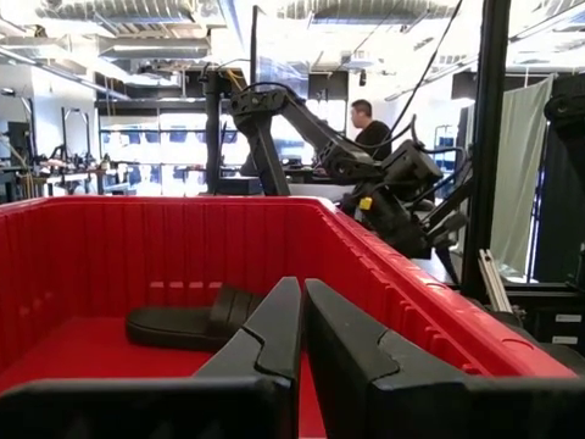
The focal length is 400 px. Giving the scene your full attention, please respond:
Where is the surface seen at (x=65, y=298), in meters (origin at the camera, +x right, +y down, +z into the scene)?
(-0.342, 0.118, 0.563)

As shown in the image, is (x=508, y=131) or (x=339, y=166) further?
(x=508, y=131)

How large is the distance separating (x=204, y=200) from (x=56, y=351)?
28.6 cm

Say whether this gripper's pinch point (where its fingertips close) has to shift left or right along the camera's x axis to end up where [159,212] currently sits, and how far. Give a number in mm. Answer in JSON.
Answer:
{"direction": "left", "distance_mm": 208}

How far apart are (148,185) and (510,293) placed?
508.7cm

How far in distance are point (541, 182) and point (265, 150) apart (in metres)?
3.632

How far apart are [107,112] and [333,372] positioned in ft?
19.687

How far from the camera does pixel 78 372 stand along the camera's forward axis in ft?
1.444

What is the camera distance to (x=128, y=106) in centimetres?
532.6

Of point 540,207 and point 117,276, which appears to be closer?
point 117,276

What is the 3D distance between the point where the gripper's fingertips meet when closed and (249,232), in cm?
50.4

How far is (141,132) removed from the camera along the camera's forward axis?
5.297 metres

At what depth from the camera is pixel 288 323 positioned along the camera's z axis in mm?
78

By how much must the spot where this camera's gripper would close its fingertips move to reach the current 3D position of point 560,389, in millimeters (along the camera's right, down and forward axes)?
(23, -5, -72)

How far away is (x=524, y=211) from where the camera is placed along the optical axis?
373.0 cm

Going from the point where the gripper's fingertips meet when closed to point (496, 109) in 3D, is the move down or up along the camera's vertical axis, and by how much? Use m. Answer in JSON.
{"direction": "up", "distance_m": 0.212}

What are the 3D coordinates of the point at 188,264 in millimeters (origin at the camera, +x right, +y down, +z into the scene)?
(-164, 70, 605)

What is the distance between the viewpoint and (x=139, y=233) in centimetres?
59.4

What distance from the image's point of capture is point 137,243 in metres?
0.595

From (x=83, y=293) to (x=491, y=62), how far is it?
77.7 cm

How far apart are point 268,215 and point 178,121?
5.174 m

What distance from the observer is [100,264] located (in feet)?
1.934

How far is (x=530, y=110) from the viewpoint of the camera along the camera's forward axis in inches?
142.63

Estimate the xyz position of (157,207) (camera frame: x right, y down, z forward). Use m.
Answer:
(-0.209, -0.018, 0.594)

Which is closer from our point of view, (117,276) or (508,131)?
(117,276)

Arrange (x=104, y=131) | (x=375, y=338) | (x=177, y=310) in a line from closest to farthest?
(x=375, y=338)
(x=177, y=310)
(x=104, y=131)

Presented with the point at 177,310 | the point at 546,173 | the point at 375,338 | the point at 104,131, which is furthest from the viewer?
the point at 104,131
